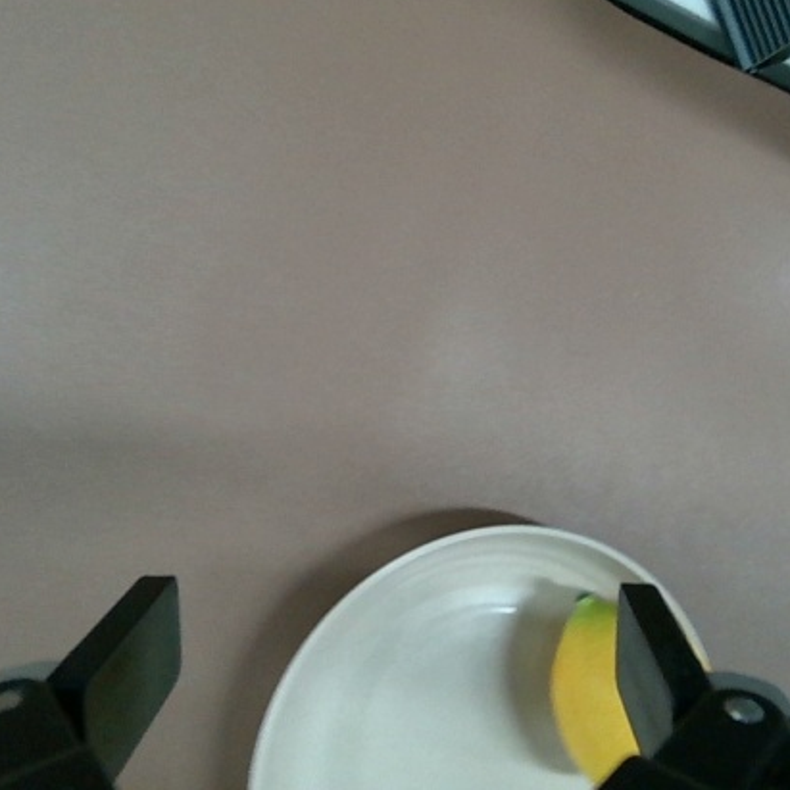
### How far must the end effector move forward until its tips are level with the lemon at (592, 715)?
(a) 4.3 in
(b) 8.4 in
a

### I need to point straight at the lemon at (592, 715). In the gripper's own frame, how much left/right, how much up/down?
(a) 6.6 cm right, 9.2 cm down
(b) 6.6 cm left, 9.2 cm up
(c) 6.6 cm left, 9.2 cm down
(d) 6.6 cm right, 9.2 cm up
a

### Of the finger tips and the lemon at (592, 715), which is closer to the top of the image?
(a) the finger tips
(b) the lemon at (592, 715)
a

